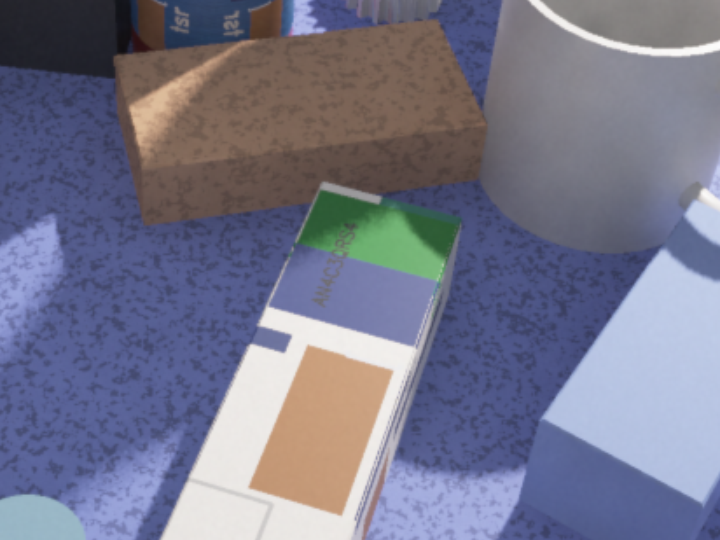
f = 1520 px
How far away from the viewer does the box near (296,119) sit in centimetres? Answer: about 51.3 cm
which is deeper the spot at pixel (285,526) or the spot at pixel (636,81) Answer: the spot at pixel (636,81)
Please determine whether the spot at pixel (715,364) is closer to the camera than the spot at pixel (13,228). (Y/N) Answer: Y
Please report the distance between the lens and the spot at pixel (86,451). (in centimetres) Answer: about 44.9 cm
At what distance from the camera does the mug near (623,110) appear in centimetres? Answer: about 47.4 cm
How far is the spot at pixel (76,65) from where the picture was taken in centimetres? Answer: about 55.9 cm
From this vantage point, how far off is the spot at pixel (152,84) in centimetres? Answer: about 51.9 cm
